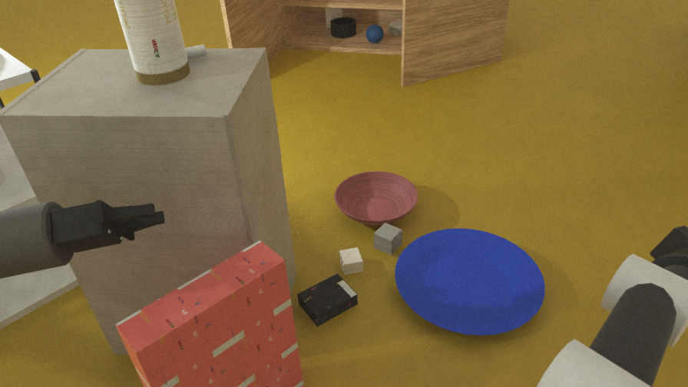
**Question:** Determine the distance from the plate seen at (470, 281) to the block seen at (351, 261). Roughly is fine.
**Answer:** 23 cm.

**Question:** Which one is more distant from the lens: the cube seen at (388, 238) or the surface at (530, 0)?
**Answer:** The surface at (530, 0).

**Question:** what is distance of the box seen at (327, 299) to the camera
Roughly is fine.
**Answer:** 92 cm.

